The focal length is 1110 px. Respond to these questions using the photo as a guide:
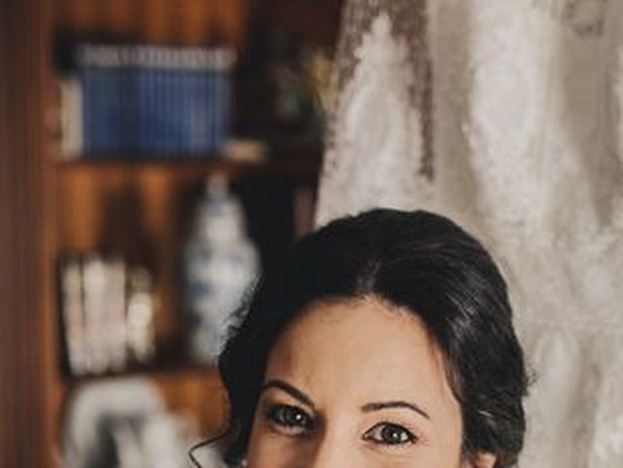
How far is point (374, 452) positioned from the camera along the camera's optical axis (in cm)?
113

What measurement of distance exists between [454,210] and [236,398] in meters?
0.49

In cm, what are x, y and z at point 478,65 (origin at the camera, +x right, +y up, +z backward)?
(23, 23, -151)

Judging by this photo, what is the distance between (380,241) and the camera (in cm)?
117

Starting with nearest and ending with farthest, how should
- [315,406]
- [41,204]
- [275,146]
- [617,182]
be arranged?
[315,406] → [617,182] → [41,204] → [275,146]

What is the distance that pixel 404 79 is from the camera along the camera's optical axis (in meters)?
1.65

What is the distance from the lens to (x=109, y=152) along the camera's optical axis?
265 cm

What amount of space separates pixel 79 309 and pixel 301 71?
2.86ft

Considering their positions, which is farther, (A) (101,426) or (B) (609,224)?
(A) (101,426)

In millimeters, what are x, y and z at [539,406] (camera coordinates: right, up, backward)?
(308, -232, -1519)

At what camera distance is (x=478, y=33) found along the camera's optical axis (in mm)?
1505

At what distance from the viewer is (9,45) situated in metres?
2.32

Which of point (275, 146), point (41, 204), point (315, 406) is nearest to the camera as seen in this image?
point (315, 406)

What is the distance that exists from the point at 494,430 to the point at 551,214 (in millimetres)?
436

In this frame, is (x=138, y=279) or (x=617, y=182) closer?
(x=617, y=182)

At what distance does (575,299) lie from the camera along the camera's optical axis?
1.51 m

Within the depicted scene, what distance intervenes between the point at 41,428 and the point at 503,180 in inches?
53.7

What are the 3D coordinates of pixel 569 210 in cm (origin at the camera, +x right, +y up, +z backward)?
(35, 3, -152)

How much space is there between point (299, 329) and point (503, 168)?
1.63 ft

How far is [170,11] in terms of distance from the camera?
2942 millimetres

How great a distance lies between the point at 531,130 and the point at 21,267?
129 cm

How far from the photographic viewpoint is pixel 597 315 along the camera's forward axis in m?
1.49

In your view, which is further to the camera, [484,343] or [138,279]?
[138,279]
